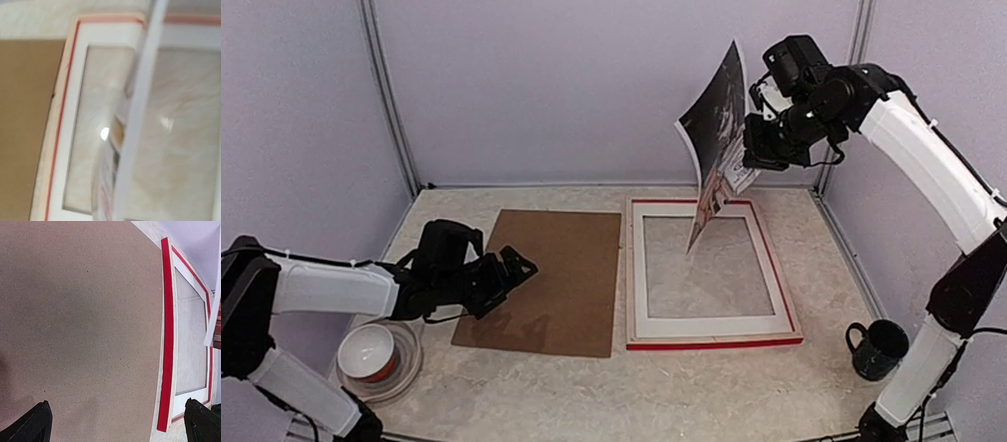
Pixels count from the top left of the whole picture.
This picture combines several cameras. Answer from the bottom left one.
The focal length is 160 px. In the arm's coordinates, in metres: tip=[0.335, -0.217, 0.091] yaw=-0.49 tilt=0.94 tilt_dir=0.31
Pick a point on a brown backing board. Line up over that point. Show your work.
Brown backing board: at (59, 322)
Where the gripper would land: (62, 392)
Offset right in the picture ≈ -0.004 m
Offset up in the picture ≈ 0.071 m
Picture right, in the arm's axes = (cos(yaw), sin(yaw)) = (cos(-0.49), sin(-0.49)) = (0.882, -0.471)
Picture up, in the arm's axes = (-sin(yaw), cos(yaw)) = (0.471, 0.882)
Move = offset right * picture right + offset up * picture up = -0.004 * (0.882, -0.471) + 0.071 * (0.471, 0.882) = (0.030, 0.065) m
New position = tip + move = (0.335, -0.217) + (0.030, 0.065) = (0.365, -0.152) m
Distance to move = sqrt(0.030^2 + 0.065^2) = 0.072 m
Lined up before the move (within 0.02 m)? 0.072 >= 0.02, so no
